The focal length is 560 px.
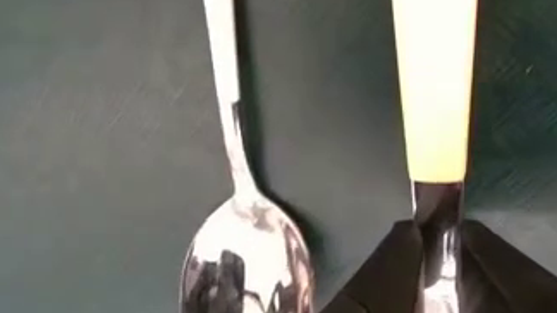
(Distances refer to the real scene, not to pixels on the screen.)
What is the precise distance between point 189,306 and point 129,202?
34 millimetres

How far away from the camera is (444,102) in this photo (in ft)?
0.305

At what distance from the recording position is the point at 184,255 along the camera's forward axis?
16.2 centimetres

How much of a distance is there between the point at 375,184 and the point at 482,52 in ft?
0.130

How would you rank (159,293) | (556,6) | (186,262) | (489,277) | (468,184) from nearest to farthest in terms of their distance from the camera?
1. (489,277)
2. (556,6)
3. (468,184)
4. (186,262)
5. (159,293)

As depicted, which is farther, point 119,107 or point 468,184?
point 119,107

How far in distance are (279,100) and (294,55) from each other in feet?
0.038

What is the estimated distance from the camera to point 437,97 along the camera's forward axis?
9.3 cm

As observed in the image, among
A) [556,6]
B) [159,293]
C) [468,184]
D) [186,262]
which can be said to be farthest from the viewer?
[159,293]

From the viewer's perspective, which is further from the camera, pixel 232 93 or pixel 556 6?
pixel 232 93

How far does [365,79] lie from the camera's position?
12.2 centimetres

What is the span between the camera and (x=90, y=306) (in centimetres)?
18.7

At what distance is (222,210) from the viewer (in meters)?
0.146

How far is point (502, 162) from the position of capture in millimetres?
115

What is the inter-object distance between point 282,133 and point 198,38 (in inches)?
1.15

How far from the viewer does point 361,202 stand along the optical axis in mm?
133

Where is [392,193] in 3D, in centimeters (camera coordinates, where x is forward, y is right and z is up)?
(12.9, 2.7, -0.9)

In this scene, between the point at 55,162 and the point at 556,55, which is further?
the point at 55,162

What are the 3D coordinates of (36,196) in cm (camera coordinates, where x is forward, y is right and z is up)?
(17.7, -6.8, -1.2)

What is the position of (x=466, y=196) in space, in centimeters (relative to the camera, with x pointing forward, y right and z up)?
(12.2, 4.3, -0.9)

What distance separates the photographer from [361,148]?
0.128 metres

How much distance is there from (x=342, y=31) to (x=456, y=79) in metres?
0.036

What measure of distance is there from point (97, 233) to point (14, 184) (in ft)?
0.094
